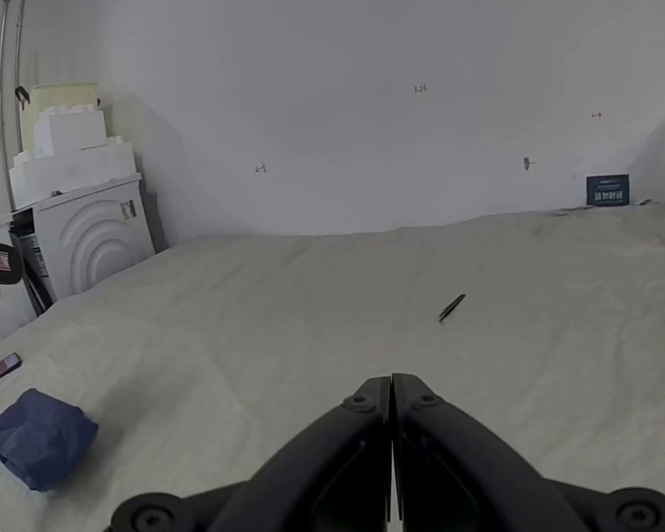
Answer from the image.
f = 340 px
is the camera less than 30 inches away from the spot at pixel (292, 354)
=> yes
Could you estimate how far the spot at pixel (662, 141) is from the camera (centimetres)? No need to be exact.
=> Close to 75 centimetres.
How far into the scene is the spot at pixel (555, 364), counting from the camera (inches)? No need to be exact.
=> 15 inches, roughly.
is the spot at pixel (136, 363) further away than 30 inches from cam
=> no
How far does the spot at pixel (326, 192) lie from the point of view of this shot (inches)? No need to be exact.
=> That's 49 inches.
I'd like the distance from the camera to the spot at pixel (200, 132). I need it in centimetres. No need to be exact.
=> I'd estimate 133 centimetres.
